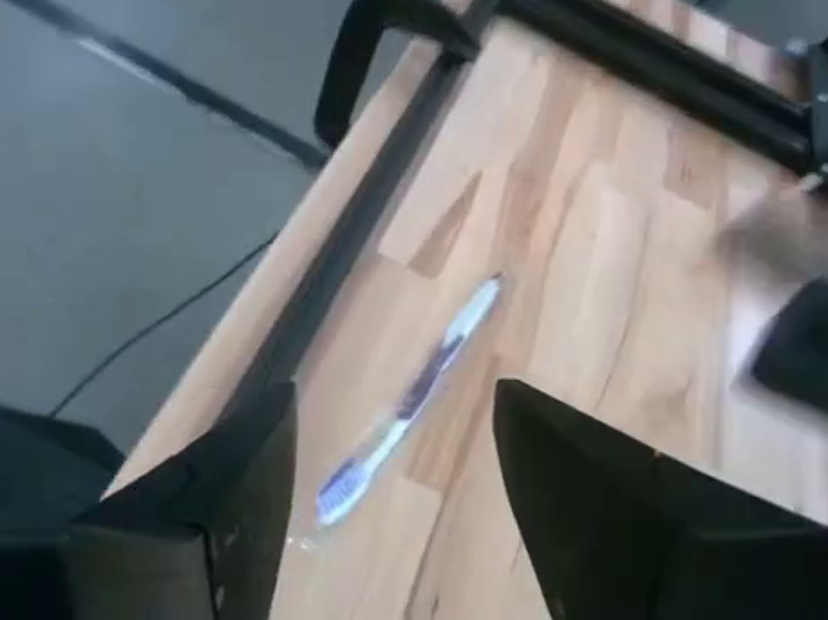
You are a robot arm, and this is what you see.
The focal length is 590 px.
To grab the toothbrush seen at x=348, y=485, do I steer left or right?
Left

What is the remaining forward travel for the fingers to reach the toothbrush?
13.1 centimetres

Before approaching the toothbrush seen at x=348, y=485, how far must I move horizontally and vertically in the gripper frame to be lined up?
Left by 1.1 centimetres, down by 11.9 centimetres

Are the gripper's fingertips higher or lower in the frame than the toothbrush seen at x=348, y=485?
Higher

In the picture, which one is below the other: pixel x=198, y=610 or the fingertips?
Pixel x=198, y=610

